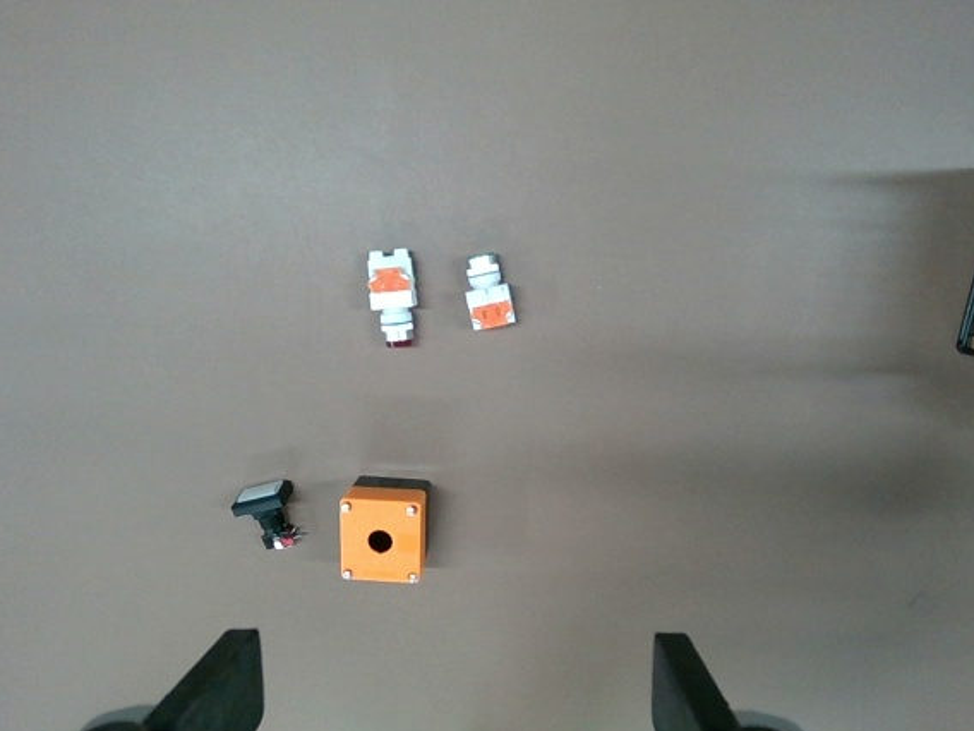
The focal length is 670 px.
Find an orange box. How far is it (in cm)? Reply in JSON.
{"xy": [381, 513], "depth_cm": 58.2}
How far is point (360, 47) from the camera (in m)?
0.551
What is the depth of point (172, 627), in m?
0.685
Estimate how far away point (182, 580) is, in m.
0.672
